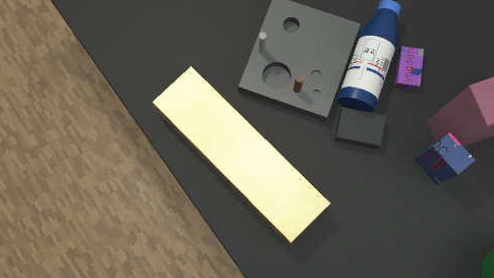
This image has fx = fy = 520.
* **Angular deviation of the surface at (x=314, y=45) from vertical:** 90°
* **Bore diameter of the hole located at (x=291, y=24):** 2.3cm
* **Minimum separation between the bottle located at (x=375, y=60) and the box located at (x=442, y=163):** 8.3cm
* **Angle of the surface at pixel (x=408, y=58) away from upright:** 90°
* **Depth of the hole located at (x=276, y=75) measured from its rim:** 1.5cm
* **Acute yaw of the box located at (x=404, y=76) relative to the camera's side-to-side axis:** 81°
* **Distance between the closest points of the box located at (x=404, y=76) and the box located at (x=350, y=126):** 5.1cm
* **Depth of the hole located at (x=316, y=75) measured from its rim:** 0.4cm
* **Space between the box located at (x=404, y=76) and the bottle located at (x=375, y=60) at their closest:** 1.0cm
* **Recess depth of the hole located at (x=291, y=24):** 1.5cm
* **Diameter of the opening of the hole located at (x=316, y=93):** 1.1cm
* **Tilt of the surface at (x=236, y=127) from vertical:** 90°
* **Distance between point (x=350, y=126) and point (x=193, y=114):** 21.2cm
